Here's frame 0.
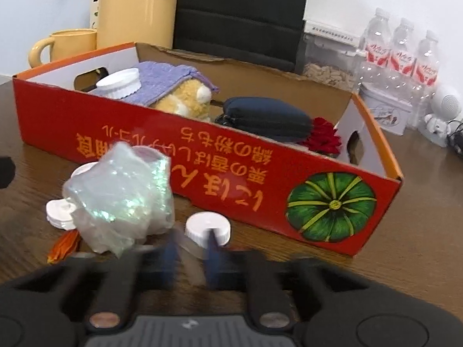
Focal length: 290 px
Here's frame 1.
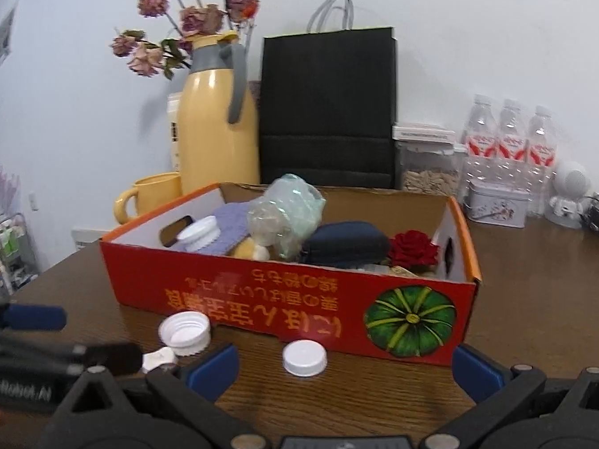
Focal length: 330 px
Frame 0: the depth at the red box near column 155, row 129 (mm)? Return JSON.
{"value_mm": 189}
